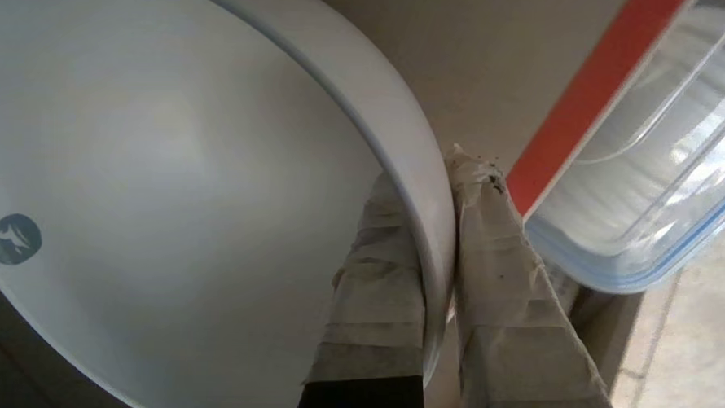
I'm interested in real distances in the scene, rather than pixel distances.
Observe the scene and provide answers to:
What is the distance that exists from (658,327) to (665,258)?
0.404m

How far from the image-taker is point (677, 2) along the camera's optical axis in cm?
10.2

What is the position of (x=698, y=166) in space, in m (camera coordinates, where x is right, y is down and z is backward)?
(0.187, -0.021, -0.278)

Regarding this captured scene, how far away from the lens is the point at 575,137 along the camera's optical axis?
121mm

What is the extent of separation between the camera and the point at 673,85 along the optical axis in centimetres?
28.4

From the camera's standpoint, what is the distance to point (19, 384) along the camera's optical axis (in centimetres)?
44.2

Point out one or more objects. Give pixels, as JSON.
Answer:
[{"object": "dish", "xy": [135, 174]}]

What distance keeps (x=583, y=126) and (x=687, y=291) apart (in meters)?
0.592

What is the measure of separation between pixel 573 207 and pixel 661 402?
488 mm

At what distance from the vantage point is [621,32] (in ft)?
0.356

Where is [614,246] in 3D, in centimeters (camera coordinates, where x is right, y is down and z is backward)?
(16.0, 2.7, -32.2)

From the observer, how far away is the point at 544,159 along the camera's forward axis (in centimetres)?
12.6

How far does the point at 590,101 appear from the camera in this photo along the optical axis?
11.7 centimetres

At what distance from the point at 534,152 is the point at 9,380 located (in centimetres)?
49.8

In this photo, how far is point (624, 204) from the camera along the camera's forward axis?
30.8cm
